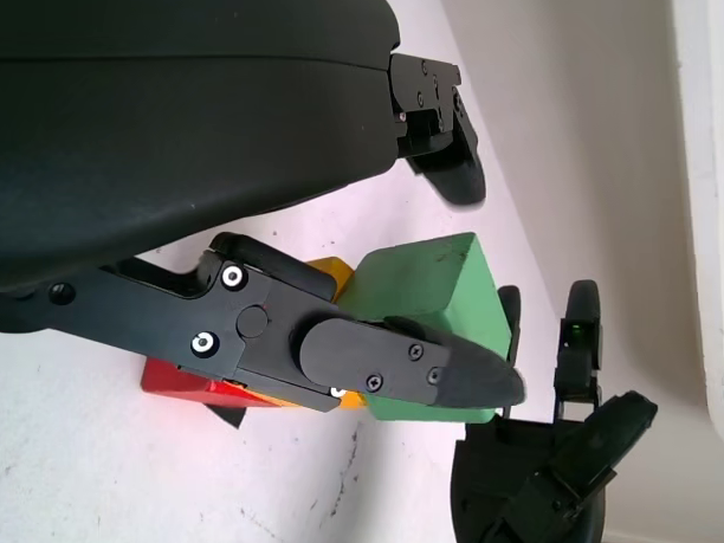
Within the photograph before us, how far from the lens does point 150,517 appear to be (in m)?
0.207

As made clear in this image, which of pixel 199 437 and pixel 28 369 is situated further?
pixel 199 437

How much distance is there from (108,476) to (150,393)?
0.121ft

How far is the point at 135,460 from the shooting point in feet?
0.665

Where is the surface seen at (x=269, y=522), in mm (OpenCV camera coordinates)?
(-55, 148, 272)

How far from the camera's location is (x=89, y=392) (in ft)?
0.615

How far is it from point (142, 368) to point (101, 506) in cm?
5.7

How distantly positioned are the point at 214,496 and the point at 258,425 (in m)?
0.045

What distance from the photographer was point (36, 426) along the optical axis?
0.170 metres

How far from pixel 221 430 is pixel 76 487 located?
76mm

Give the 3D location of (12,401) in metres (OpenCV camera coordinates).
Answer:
(-0.126, 0.047, 0.164)

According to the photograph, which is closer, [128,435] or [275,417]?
[128,435]

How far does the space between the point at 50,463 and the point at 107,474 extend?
0.081ft

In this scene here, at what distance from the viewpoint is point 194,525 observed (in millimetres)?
226

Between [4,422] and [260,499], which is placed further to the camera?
[260,499]

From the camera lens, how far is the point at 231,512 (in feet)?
0.812

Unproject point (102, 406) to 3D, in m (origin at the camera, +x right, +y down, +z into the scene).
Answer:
(-0.109, 0.056, 0.192)

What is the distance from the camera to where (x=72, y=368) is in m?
0.183

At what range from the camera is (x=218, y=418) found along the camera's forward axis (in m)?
0.246

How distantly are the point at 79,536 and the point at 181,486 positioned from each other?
0.158 ft

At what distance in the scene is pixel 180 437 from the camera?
0.735 ft
